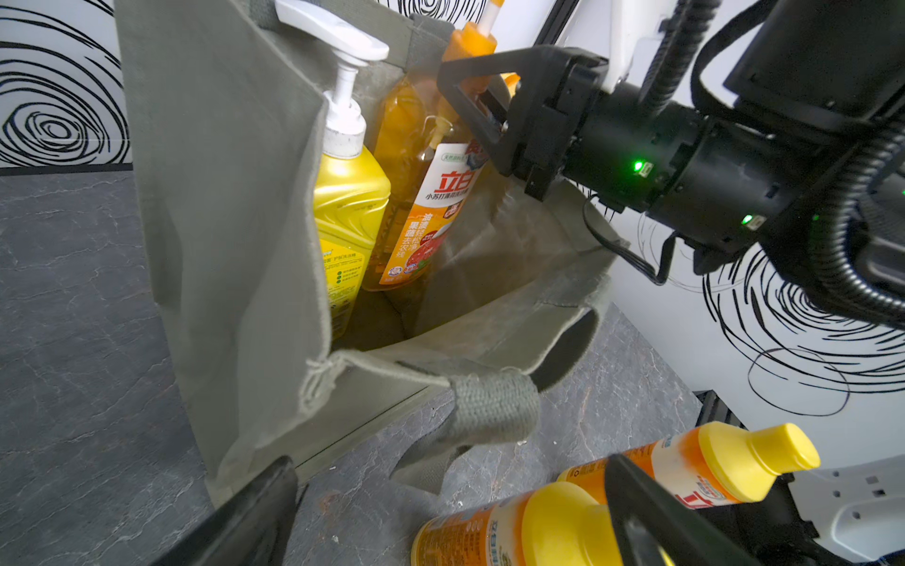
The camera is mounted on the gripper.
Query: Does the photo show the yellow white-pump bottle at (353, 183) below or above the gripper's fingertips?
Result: above
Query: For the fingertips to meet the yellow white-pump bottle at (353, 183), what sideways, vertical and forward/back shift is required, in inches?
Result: left: 2.5, up: 2.0 and forward: 6.0
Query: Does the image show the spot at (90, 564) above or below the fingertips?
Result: below
